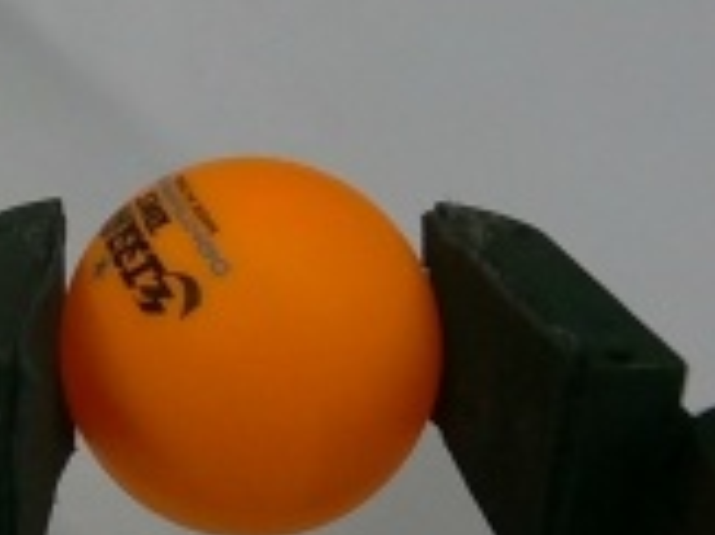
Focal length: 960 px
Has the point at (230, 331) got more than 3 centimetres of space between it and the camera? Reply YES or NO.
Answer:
YES
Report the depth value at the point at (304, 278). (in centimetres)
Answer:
7.6
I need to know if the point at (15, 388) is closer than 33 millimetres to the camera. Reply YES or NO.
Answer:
NO
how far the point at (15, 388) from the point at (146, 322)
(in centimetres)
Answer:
1.2
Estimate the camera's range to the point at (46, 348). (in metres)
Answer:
0.079
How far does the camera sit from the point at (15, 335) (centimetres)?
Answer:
7.1
